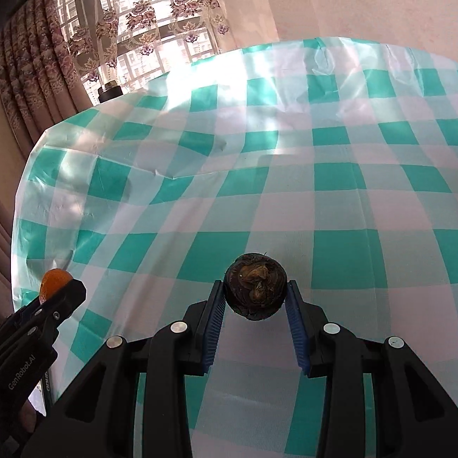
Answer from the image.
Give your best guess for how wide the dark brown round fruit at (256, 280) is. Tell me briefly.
About 3.5 cm.
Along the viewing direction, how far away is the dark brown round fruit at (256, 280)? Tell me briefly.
10.8 cm, roughly.
